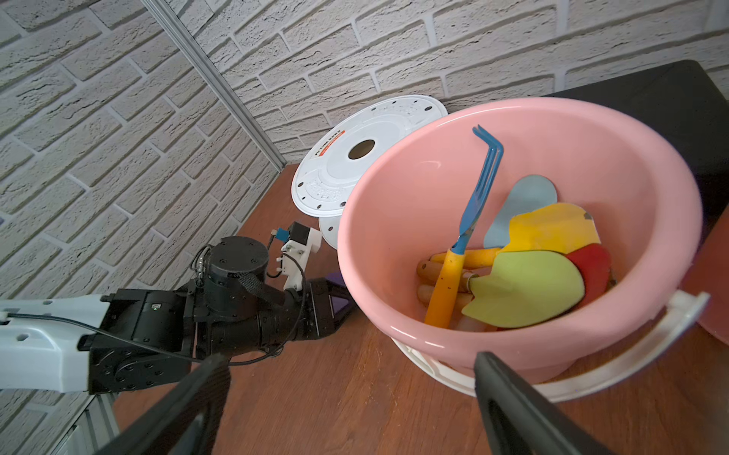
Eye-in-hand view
1. tcp to the pink bucket at [393, 205] along the approach axis, how far
[meters]
0.199 m
2. tcp to the blue fork at [478, 185] along the approach axis, how far
[meters]
0.171 m
3. Does the end effector have to travel left to line up with the blue fork at [478, 185]?
No
4. Tell me which way, left or right, the TCP should go for the pink bucket at [393, 205].
Right
5. What's the vertical misalignment between the gripper heading and the blue fork at [478, 185], seen in the wrist cam in meters?
Up by 0.009 m
